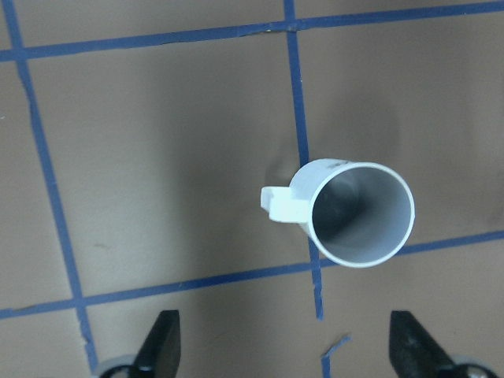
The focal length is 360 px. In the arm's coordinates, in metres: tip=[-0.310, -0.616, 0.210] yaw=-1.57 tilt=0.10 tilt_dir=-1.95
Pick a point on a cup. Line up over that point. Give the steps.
Cup: at (354, 208)
Where the gripper would land: (246, 218)
Offset right in the picture ≈ 0.111 m
Offset up in the picture ≈ 0.007 m
Picture right, in the arm's axes = (cos(yaw), sin(yaw)) = (cos(-1.57), sin(-1.57)) = (0.001, -1.000)
Picture up, in the arm's axes = (-sin(yaw), cos(yaw)) = (1.000, 0.001)
Move = offset right × picture right + offset up × picture up = 0.111 × (0.001, -1.000) + 0.007 × (1.000, 0.001) = (0.007, -0.111) m
Target = tip + move = (-0.310, -0.616) + (0.007, -0.111) = (-0.303, -0.727) m
Distance to move = √(0.007² + (-0.111)²) = 0.111 m
Already lined up (within 0.02 m)? 0.111 ≥ 0.02, so no
